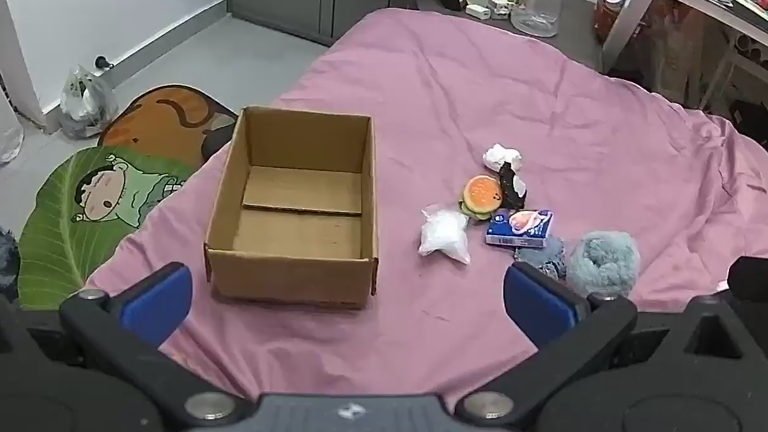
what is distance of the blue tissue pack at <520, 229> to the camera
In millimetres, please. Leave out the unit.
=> 503
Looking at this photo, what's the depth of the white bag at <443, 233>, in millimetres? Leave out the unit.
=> 501
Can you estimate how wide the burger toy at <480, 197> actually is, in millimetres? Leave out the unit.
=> 48
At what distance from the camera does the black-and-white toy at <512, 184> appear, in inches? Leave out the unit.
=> 21.8
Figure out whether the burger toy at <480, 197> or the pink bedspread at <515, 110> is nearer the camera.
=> burger toy
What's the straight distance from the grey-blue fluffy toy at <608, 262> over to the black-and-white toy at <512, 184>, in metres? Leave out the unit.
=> 0.163
